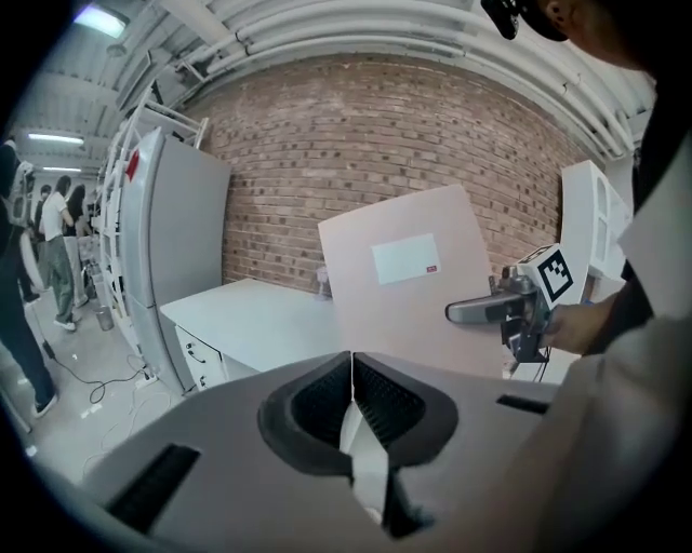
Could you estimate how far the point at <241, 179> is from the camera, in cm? 89.8 centimetres from the camera.
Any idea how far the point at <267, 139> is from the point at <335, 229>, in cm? Somewhere around 110.8 centimetres.
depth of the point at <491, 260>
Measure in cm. About 75.8 centimetres from the camera.
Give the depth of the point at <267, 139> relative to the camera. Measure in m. I'd say 0.821 metres.
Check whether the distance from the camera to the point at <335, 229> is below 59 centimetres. yes
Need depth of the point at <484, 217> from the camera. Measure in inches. The camera is 28.4 inches from the point at <484, 217>.
